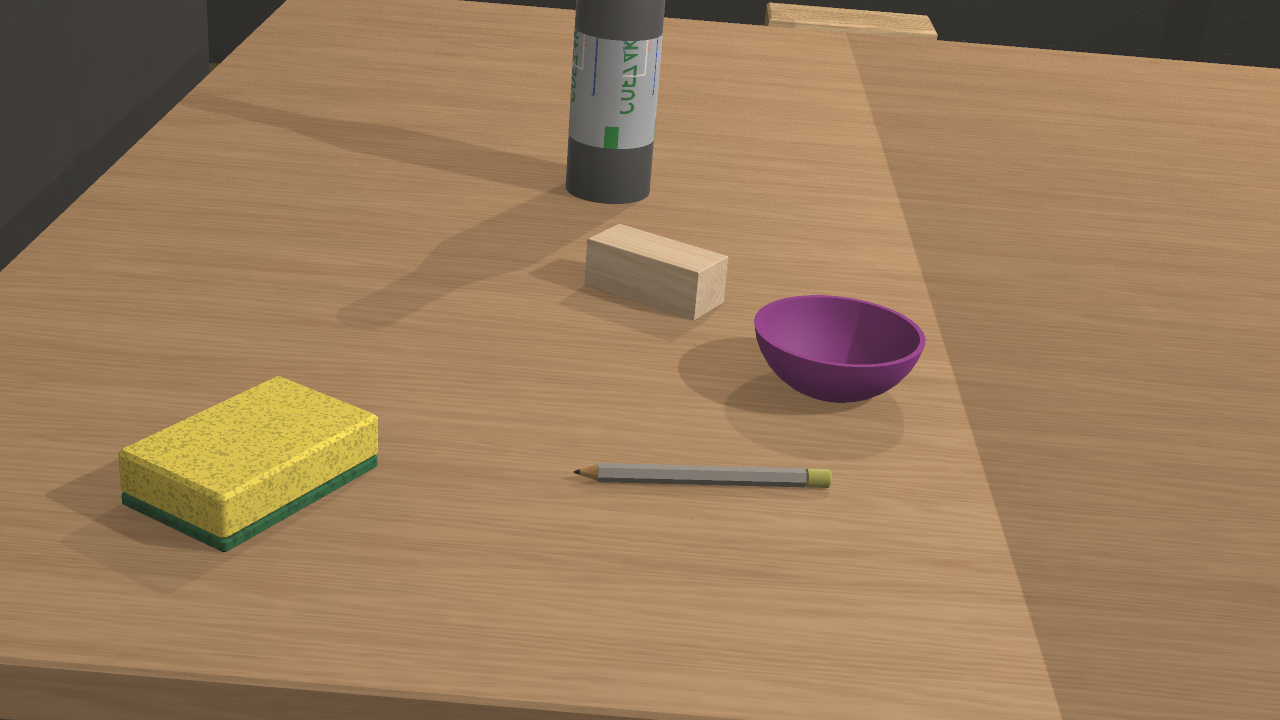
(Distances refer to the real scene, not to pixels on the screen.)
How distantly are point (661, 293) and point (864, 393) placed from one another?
162 mm

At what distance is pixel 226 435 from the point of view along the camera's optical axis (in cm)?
72.4

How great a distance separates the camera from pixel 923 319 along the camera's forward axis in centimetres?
97.4

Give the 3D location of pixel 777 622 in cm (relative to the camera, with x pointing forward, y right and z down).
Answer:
(67.2, 5.8, 11.0)

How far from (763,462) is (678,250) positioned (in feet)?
0.676

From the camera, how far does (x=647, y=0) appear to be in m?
1.062

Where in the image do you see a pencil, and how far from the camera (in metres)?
[707, 475], 0.767 metres

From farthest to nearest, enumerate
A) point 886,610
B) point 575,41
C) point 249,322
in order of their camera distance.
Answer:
point 575,41 → point 249,322 → point 886,610

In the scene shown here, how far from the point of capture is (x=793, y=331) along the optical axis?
90.1 cm

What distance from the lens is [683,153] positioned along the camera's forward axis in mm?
1229

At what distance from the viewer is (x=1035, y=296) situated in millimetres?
1020

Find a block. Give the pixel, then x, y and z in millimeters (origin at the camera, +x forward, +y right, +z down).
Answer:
(656, 271), at (949, 10, -52)

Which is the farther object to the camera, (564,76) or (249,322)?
(564,76)

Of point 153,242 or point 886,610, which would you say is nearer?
point 886,610

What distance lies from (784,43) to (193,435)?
969mm

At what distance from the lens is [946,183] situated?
1.211 m

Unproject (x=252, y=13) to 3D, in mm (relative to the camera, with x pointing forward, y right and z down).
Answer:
(3830, -923, -826)

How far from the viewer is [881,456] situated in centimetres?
81.1

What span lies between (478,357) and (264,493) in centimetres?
20.6
